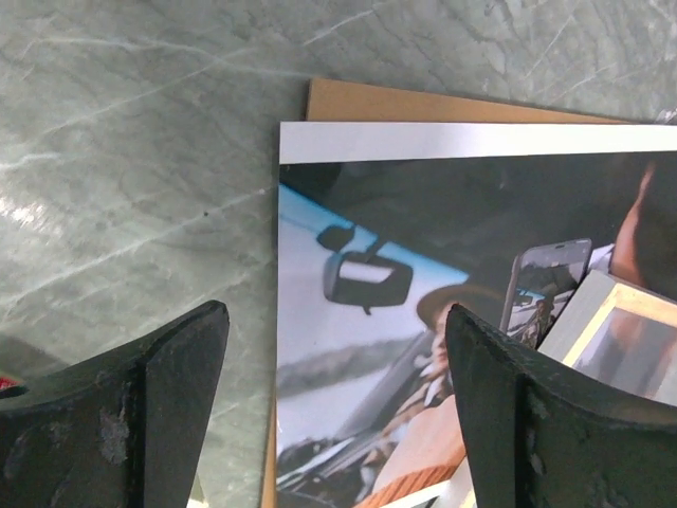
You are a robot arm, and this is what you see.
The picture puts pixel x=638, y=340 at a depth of 39cm.
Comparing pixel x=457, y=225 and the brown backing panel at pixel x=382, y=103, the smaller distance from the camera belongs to the brown backing panel at pixel x=382, y=103.
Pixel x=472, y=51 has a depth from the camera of 21cm.
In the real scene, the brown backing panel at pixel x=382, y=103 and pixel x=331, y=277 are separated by 9cm, point to point.
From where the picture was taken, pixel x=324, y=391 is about 26cm away.
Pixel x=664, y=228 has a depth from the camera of 33cm.
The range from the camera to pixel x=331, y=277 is 23cm.
